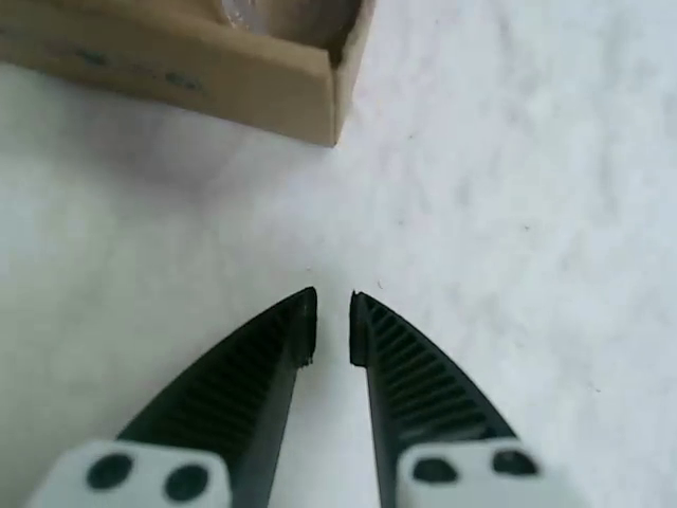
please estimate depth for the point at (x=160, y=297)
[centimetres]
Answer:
Looks like 16.3 cm.
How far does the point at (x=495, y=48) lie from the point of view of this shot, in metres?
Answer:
Estimated at 0.174 m.
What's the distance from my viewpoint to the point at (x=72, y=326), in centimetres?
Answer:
It's about 16.2 cm away.
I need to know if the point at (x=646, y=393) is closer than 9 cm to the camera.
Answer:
No
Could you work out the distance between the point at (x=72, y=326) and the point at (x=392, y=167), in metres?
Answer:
Straight line: 0.122 m.
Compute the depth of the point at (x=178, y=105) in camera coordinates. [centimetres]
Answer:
16.6 cm or so.
